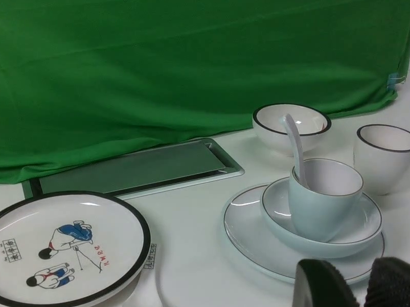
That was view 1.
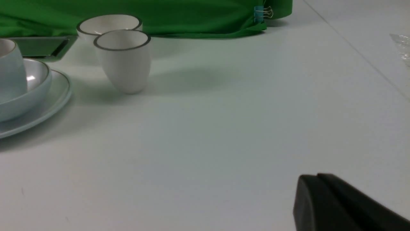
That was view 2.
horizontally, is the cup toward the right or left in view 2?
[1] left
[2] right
[1]

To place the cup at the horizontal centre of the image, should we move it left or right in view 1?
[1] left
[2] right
[1]

